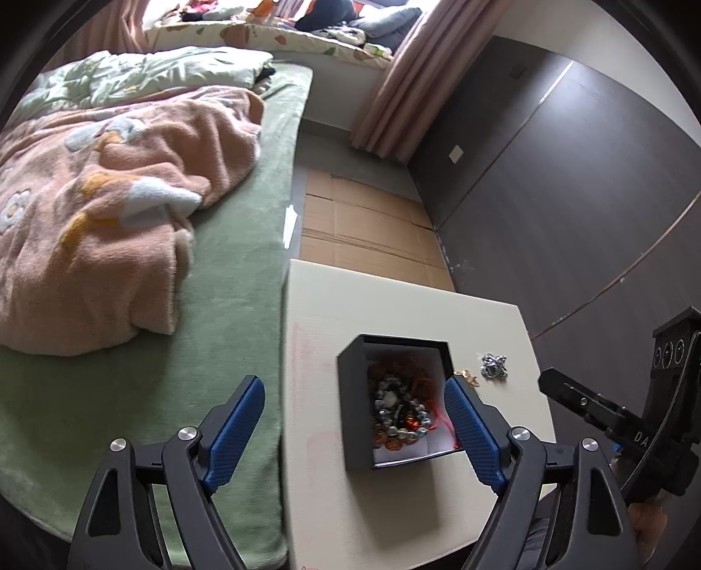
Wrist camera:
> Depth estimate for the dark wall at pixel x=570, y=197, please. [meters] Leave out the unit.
0.624
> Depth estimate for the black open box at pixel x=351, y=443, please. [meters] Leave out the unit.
0.216
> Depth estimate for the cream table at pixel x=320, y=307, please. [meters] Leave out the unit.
0.302
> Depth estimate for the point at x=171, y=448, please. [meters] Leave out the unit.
0.060
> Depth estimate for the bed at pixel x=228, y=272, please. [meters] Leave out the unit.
0.276
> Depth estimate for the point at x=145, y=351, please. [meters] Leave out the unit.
0.195
